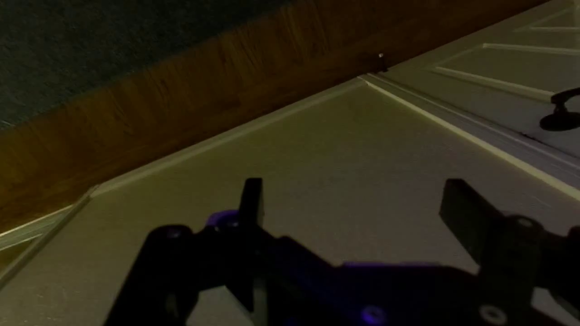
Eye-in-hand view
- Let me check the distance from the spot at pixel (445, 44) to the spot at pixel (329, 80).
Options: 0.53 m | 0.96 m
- 0.53 m
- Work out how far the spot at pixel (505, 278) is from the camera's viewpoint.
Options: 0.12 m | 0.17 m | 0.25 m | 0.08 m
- 0.08 m
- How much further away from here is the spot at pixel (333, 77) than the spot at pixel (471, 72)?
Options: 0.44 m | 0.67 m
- 0.44 m
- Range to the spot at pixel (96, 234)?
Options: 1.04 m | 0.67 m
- 1.04 m
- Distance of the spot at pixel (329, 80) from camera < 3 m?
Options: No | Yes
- Yes
